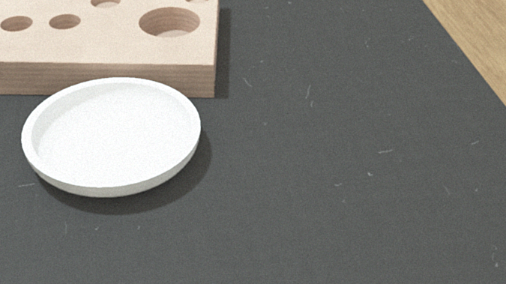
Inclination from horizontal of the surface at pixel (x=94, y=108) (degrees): 38
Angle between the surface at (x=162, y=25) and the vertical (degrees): 0
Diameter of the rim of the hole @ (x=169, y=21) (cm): 4
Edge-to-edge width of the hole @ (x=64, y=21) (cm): 2
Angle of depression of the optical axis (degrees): 39
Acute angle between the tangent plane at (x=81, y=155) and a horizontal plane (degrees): 0
